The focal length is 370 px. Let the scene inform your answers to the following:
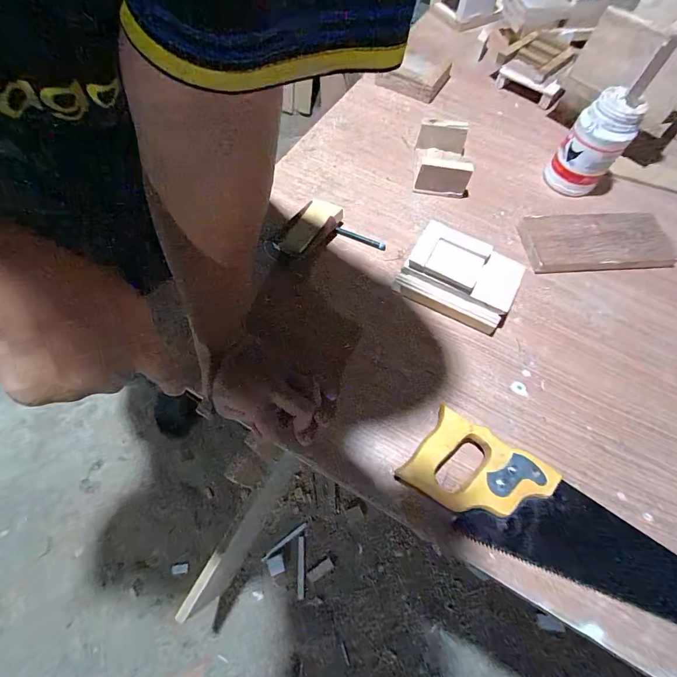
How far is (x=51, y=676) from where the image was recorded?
0.865 metres

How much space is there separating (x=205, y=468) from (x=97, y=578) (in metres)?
0.362

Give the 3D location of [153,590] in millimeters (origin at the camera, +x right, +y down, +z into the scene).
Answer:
(-479, 652, 948)

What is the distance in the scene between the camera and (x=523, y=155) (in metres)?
0.648

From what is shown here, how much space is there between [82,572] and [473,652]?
3.351ft

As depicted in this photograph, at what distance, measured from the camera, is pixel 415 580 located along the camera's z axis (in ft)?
3.202

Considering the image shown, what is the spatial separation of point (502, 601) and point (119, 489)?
107.1cm

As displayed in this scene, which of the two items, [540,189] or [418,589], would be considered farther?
[418,589]

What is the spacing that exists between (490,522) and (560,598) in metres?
0.090

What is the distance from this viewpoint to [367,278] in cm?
51.2

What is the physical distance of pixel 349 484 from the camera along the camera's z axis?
1.271 ft

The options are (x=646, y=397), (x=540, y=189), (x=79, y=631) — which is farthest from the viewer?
(x=79, y=631)

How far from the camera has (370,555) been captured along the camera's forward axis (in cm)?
98.5

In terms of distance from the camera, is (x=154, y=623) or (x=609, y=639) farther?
(x=154, y=623)

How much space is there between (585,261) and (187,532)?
1.114m

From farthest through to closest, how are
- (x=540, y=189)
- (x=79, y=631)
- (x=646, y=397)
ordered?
(x=79, y=631) → (x=540, y=189) → (x=646, y=397)

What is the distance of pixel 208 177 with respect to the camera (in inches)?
9.82

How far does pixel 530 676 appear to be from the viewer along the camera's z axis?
2.851 ft

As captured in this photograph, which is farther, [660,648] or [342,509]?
[342,509]

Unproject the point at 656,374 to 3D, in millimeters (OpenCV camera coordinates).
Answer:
(410, 46, 473)

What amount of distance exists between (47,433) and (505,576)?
4.146 feet

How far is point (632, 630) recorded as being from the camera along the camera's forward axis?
338 mm

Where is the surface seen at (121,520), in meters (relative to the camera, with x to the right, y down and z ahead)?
(-0.603, 0.505, 1.018)
